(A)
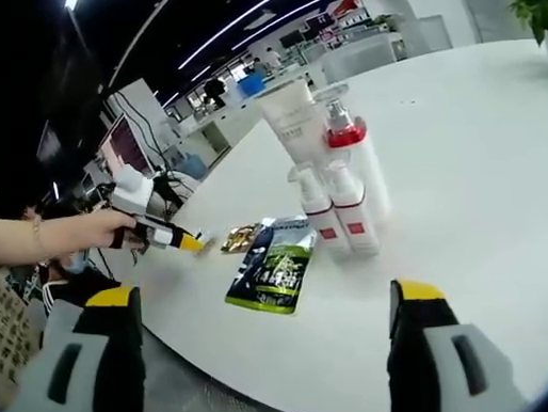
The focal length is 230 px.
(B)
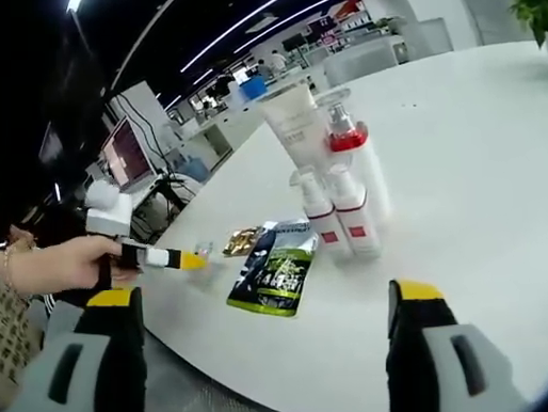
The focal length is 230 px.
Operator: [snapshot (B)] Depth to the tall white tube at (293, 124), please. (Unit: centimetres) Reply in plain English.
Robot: I'd estimate 21.4 centimeters.
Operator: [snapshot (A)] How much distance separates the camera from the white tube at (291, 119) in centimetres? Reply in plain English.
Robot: It's about 21.1 centimeters away.
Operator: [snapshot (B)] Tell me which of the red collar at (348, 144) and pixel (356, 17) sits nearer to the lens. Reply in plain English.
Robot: That would be the red collar at (348, 144).
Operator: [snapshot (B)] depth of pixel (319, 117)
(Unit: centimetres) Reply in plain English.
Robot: 20.1 centimeters or so.
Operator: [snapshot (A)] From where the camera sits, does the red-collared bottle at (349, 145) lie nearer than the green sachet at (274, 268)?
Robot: Yes
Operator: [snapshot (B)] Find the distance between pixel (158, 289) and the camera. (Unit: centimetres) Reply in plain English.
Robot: Approximately 40.3 centimeters.
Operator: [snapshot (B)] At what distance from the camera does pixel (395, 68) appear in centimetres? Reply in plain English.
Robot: Roughly 74.5 centimeters.
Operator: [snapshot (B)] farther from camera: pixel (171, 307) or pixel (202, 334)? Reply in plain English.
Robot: pixel (171, 307)
